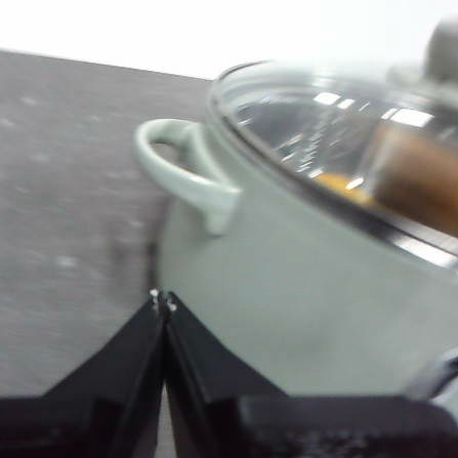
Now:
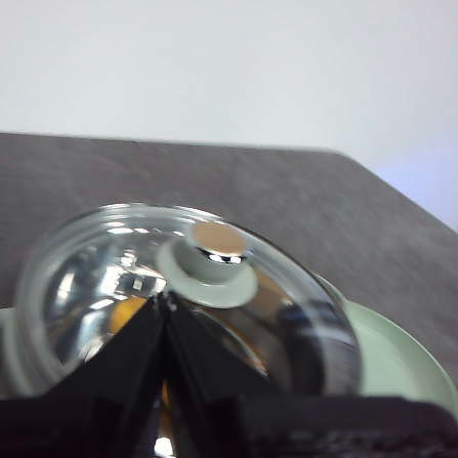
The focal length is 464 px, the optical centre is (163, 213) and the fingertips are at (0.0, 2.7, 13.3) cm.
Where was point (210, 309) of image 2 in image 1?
out of view
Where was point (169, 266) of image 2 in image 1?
[410, 77]
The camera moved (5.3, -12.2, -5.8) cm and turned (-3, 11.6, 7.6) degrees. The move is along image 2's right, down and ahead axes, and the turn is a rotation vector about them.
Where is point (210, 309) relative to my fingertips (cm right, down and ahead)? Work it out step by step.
Match in image 1: out of view, so can't triangulate
Depth ≈ 28.8 cm
Right of the camera = (x − centre x) × depth / focal length = (210 − 163) × 28.8 / 464 = 2.9 cm
Down from the camera = (y − centre y) × depth / focal length = (309 − 213) × 28.8 / 464 = 6.0 cm
Offset = (right, down, depth) − fingertips = (2.9, 6.0, 28.8) − (0.0, 2.7, 13.3) = (2.9, 3.3, 15.5) cm
Would closing now pinch that exact spot? no
